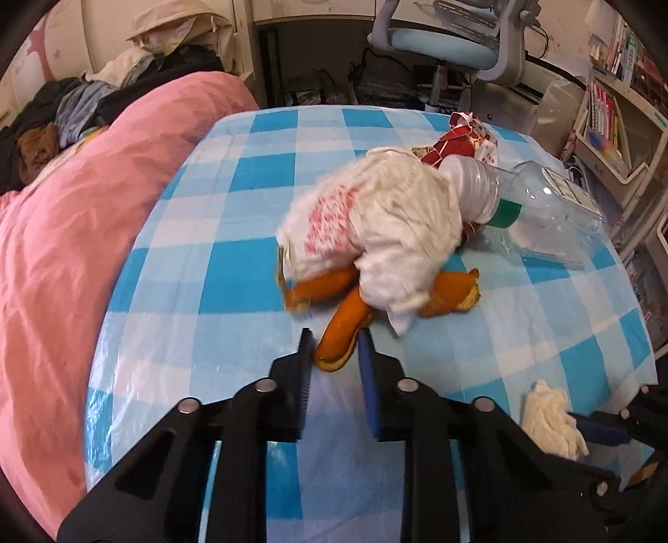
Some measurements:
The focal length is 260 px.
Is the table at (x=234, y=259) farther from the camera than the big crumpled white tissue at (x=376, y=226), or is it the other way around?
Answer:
table
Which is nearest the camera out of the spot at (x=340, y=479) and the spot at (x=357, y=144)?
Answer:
spot at (x=340, y=479)
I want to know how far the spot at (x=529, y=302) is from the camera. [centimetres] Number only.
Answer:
13.5
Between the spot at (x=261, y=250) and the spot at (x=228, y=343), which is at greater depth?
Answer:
spot at (x=261, y=250)
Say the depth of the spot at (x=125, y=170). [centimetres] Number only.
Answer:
18.8
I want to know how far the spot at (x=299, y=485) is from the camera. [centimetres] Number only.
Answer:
8.4
